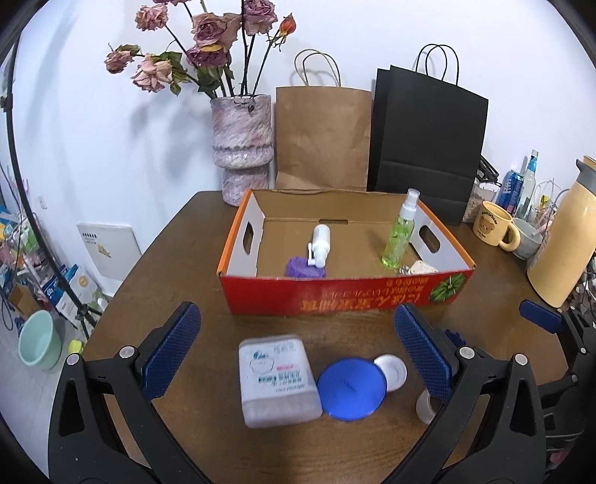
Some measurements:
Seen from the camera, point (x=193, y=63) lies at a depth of 31.4 centimeters.
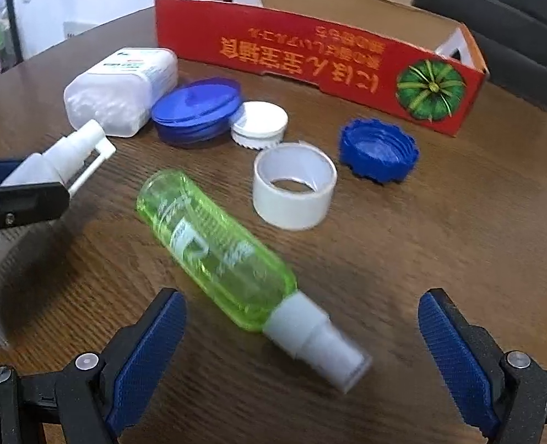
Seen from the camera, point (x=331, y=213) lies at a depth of 19.1 centimeters.
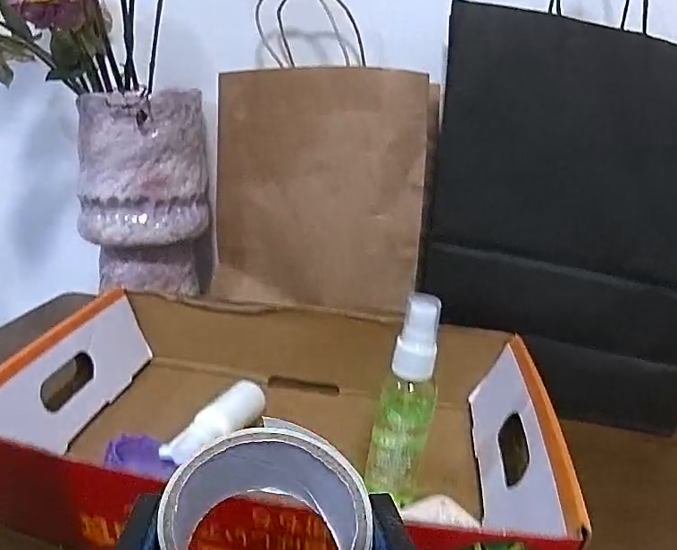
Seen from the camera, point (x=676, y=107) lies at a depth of 35.4 centimeters.
